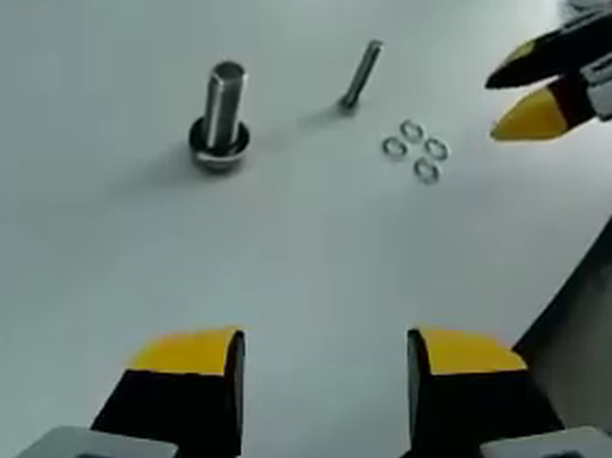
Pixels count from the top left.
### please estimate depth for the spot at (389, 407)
Looks like 8.7 in.

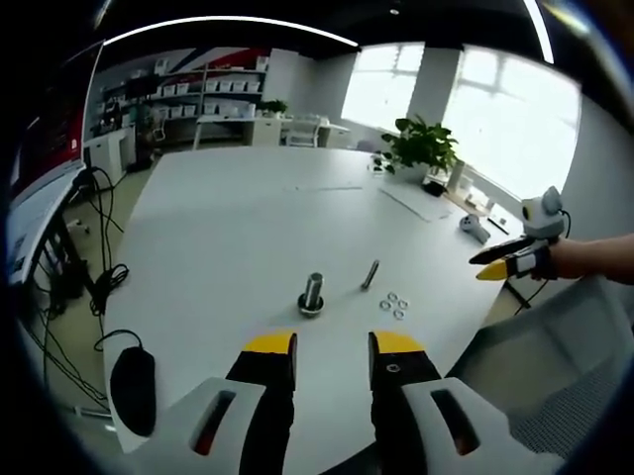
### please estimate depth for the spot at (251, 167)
Looks like 28.3 in.

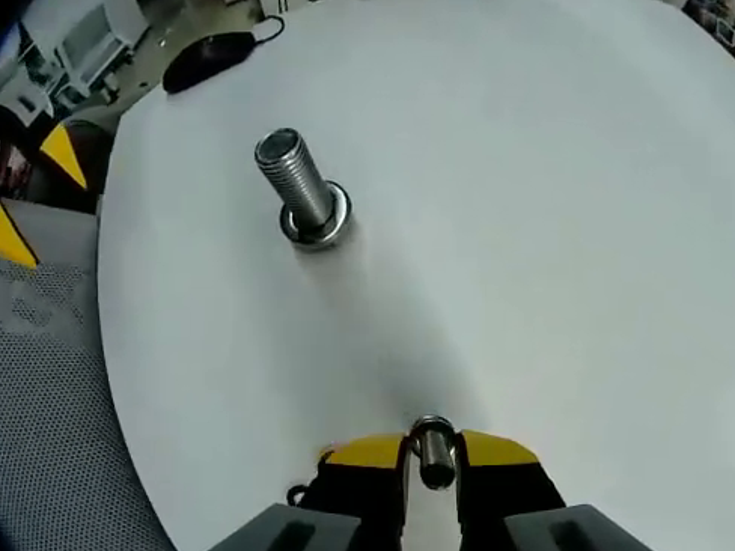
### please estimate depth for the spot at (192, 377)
Looks like 6.3 in.

